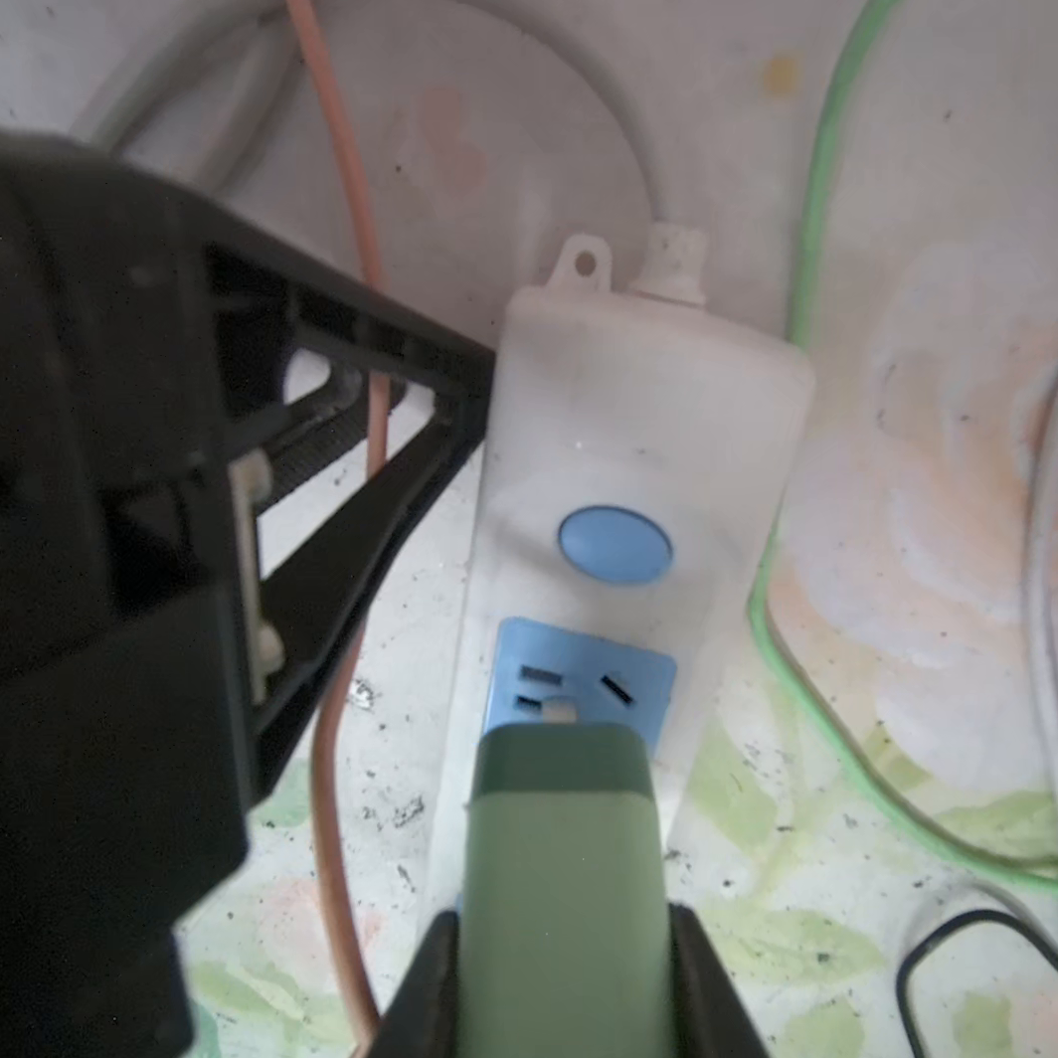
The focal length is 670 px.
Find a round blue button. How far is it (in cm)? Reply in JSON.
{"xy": [613, 542], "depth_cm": 11.3}
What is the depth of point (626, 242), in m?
0.125
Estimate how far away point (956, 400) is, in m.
0.129
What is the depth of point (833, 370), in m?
0.129
